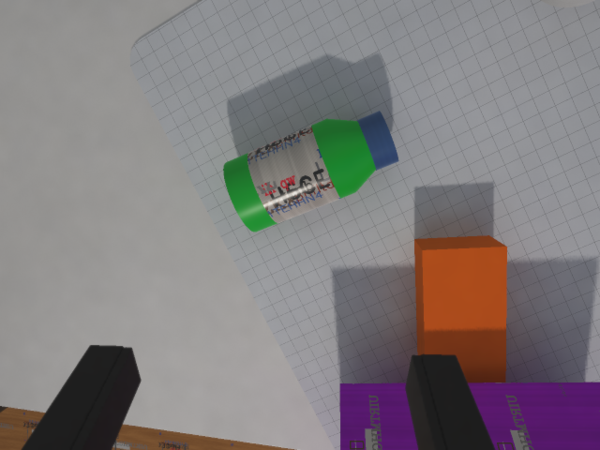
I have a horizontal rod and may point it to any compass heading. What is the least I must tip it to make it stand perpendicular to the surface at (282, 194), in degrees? 72
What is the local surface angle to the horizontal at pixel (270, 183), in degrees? 3
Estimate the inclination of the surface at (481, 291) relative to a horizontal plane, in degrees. 0
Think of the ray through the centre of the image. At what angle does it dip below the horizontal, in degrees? 78
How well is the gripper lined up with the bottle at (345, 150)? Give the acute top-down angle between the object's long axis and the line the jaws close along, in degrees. 23
